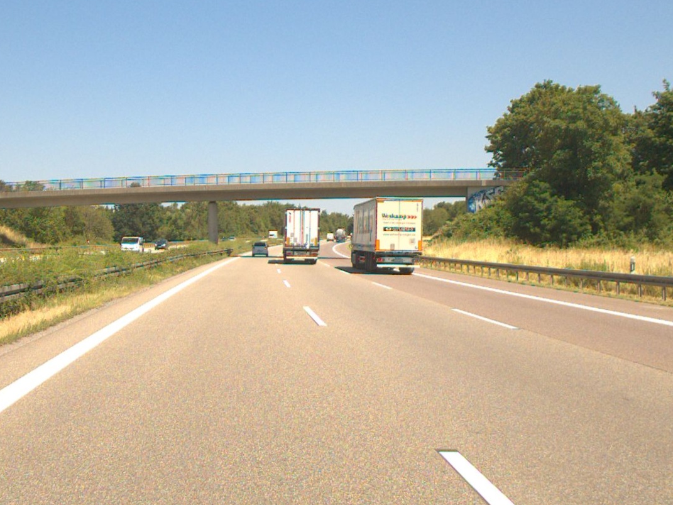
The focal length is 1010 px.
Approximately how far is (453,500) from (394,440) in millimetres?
1828

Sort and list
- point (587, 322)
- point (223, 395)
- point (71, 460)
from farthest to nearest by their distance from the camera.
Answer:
point (587, 322), point (223, 395), point (71, 460)

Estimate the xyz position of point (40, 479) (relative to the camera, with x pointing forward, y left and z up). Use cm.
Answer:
(647, 191, -140)

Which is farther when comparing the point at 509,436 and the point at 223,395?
the point at 223,395

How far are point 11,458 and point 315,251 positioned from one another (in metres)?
67.7

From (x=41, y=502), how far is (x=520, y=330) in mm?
14137

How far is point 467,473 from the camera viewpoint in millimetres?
6901

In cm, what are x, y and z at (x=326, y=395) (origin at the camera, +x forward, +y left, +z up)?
(1022, 11, -137)

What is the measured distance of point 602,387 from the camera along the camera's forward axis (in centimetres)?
1146

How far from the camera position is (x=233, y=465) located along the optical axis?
23.0 feet

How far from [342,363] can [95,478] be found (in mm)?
6873

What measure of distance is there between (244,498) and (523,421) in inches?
147

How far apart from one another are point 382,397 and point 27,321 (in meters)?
9.73

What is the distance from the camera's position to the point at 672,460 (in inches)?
297

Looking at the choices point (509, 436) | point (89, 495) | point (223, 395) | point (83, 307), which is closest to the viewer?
point (89, 495)

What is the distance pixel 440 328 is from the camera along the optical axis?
1906cm

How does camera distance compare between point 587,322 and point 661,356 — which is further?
point 587,322

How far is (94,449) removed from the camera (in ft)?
24.4

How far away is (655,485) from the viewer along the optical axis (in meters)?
6.76

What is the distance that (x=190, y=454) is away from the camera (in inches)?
292

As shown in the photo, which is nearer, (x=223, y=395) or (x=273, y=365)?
(x=223, y=395)

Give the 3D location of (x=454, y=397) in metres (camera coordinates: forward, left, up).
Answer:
(10.32, -1.17, -1.39)

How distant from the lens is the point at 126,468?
6.86 meters
